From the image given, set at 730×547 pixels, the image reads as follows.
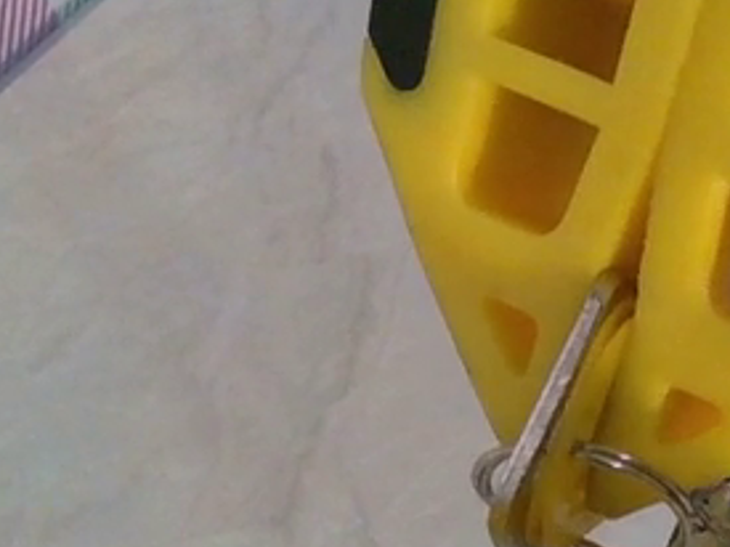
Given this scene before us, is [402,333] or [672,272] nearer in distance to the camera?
[672,272]

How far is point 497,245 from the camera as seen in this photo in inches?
3.18

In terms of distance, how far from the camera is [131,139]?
65.2 centimetres

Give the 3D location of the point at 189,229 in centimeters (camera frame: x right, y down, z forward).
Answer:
(-9.2, -2.4, 58.1)

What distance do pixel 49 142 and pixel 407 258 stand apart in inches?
10.36

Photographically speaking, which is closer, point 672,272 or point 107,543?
point 672,272

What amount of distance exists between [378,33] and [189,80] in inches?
24.53

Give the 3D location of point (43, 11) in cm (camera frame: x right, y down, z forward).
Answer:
(-22.8, -18.9, 79.5)

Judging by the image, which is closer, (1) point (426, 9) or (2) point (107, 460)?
(1) point (426, 9)

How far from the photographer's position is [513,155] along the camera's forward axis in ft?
0.272

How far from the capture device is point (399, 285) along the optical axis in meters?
0.517

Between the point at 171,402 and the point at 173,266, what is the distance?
0.301 feet

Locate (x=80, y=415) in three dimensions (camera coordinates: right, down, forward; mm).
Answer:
(-128, 65, 503)

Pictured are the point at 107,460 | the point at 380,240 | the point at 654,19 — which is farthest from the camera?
the point at 380,240

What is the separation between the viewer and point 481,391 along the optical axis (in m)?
0.087

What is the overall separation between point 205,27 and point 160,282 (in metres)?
0.243

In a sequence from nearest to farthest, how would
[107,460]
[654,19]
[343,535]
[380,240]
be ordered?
[654,19] < [343,535] < [107,460] < [380,240]

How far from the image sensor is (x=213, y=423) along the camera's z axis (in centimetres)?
48.2

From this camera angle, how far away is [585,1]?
3.06 inches

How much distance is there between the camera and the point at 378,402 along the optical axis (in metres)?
0.468

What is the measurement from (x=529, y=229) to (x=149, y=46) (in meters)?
0.680

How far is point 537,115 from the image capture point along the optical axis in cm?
8.2
